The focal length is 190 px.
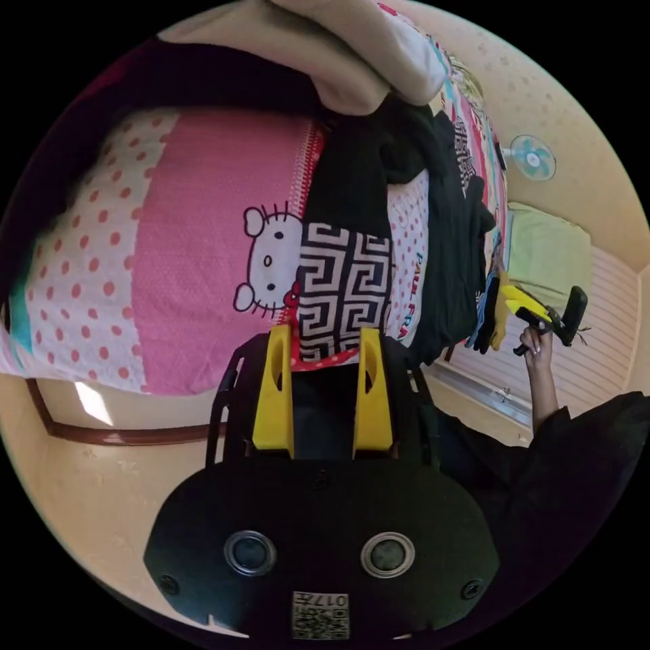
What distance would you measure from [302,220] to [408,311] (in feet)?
0.653

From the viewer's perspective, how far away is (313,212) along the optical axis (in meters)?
0.138

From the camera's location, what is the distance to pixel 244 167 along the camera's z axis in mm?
99

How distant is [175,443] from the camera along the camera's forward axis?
621 millimetres

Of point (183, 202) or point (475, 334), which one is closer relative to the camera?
point (183, 202)

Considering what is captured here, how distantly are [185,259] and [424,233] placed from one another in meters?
0.297

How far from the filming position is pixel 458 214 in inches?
12.12

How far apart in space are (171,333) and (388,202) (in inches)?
9.80

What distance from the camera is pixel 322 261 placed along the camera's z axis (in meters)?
0.154

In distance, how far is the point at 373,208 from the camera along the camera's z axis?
16.3 cm

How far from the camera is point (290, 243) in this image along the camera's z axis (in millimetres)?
138

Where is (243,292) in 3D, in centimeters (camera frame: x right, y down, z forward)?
(-6.1, -2.9, 13.1)

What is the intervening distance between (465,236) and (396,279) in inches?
13.18

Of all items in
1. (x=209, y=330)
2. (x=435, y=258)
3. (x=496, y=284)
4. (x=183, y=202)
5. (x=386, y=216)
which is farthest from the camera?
(x=496, y=284)

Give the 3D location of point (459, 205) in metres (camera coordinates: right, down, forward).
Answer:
(0.293, -0.280, 0.308)

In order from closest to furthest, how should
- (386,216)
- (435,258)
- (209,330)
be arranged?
1. (209,330)
2. (386,216)
3. (435,258)

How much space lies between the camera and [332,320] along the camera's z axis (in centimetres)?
18.3

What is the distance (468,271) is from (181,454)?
1243 mm

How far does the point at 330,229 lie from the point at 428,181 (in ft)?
0.786

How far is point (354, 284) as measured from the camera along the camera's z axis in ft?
0.588

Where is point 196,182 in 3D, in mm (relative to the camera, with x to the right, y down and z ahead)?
(-85, -97, 84)

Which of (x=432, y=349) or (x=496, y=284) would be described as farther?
(x=496, y=284)

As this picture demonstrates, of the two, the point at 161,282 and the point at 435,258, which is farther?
the point at 435,258
